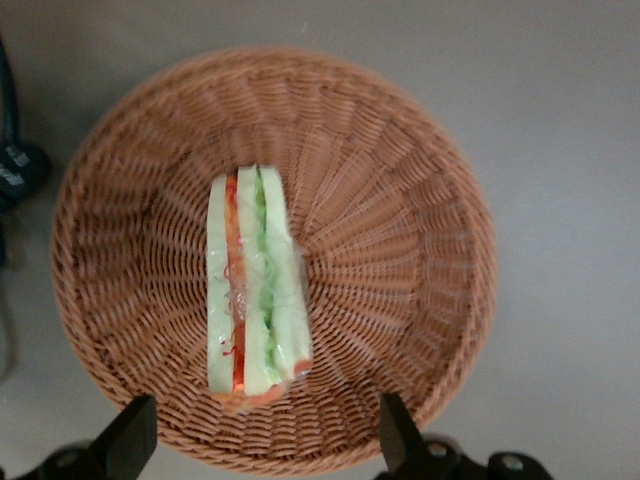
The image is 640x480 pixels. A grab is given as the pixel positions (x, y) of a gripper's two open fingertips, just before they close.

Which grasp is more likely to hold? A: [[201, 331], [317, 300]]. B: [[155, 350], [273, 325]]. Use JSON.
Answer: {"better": "A", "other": "finger_hits_object"}

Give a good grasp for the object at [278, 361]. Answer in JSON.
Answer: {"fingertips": [[197, 286], [317, 269]]}

